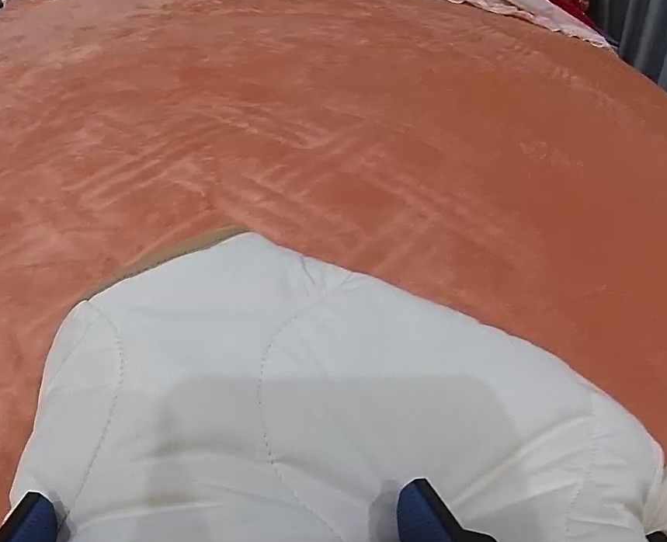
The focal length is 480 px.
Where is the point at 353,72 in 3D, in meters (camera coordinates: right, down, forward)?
(0.032, -0.221, 0.504)

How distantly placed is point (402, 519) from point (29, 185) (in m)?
0.32

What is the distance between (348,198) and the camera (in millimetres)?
312

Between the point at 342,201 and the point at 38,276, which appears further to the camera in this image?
the point at 342,201

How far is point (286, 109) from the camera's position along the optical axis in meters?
0.41

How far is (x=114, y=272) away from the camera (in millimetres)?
236

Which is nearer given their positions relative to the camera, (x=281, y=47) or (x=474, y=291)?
(x=474, y=291)

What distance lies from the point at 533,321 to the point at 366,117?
239mm

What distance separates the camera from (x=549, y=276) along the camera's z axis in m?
0.28

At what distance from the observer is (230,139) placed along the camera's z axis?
0.36 m

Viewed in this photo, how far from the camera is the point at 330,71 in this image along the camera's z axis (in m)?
0.50

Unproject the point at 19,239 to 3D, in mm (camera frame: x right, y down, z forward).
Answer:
(-188, -27, 247)

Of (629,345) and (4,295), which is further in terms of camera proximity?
(629,345)

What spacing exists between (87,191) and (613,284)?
0.36 meters

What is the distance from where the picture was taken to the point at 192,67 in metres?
0.48

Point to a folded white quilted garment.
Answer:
(300, 415)

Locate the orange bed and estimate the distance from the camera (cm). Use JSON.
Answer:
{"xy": [145, 127], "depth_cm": 36.1}

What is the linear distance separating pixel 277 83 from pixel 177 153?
6.71 inches

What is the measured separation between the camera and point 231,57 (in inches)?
20.06
